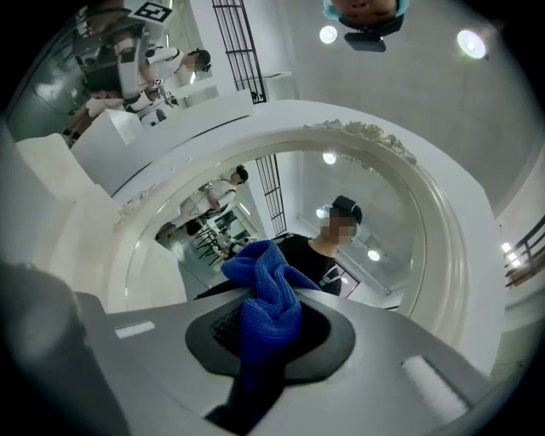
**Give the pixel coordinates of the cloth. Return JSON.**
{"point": [267, 298]}

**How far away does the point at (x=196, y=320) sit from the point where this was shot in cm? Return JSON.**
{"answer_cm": 4.6}

